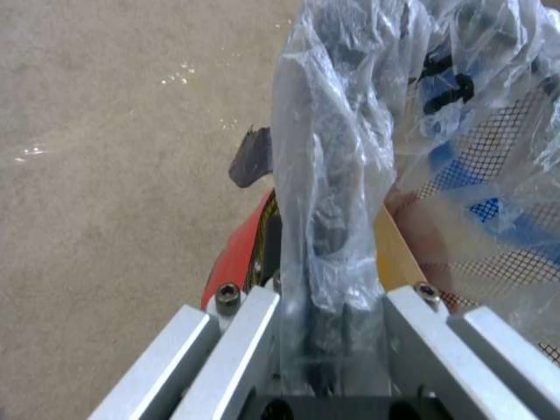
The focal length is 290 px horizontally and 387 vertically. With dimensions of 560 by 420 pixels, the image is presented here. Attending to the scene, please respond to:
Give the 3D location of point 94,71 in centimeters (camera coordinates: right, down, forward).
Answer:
(-37.1, -20.5, 56.8)

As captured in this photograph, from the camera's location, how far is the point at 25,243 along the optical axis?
40.3cm

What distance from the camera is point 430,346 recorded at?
0.227 feet

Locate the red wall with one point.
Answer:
[234, 259]

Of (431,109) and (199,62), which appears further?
(199,62)

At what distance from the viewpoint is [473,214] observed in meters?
0.195

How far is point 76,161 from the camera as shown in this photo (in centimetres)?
48.0

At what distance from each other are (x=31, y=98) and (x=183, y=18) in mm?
383

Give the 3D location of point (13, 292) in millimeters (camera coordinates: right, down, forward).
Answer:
(-353, 84, 375)

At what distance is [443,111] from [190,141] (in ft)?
1.670

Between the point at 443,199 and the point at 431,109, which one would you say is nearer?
the point at 431,109

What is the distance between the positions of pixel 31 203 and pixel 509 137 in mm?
571

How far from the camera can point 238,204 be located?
56.9 cm

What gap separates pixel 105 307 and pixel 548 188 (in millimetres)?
487

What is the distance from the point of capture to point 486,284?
0.198 meters

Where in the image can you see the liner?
(332, 146)

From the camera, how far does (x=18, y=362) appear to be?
349 mm

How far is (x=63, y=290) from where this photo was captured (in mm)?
397

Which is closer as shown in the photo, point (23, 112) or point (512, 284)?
point (512, 284)
